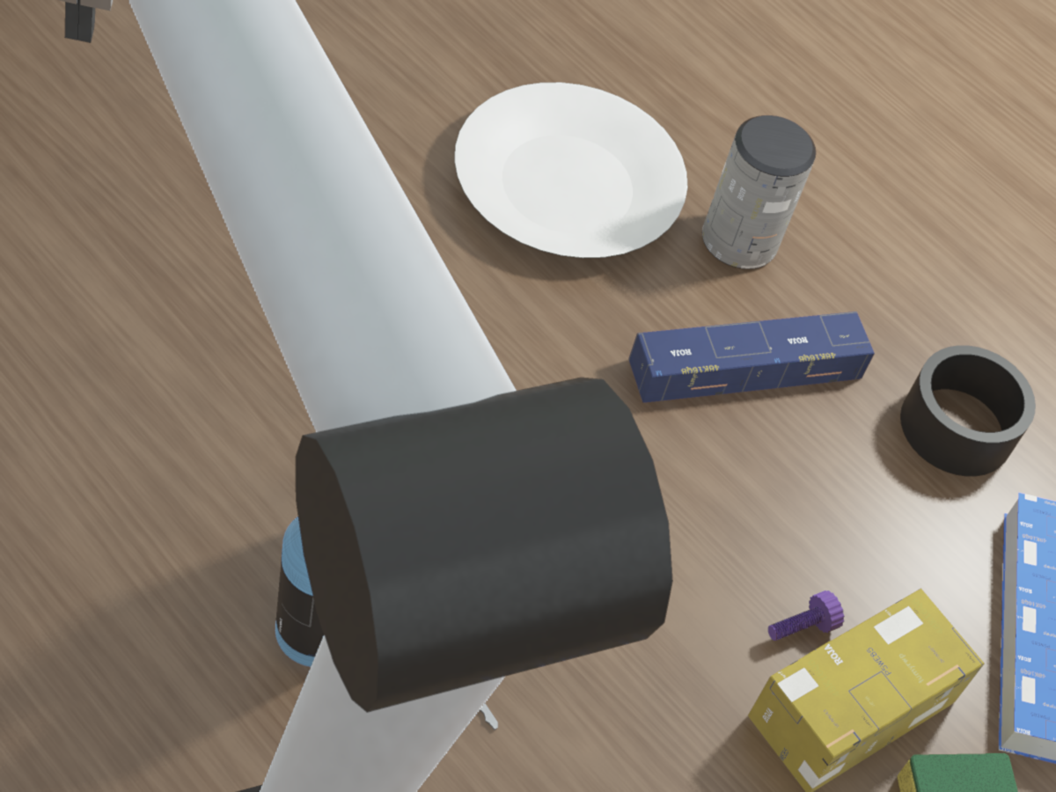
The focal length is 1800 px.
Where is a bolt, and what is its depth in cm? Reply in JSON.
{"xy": [817, 615], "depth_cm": 129.3}
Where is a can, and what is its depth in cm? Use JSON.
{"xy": [758, 191], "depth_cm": 142.5}
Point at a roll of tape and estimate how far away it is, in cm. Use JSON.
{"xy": [980, 384], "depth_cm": 144.8}
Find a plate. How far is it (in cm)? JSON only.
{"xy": [571, 170], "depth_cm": 153.5}
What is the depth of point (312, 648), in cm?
120.6
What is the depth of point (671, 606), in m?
1.301
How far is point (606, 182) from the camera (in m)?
1.533
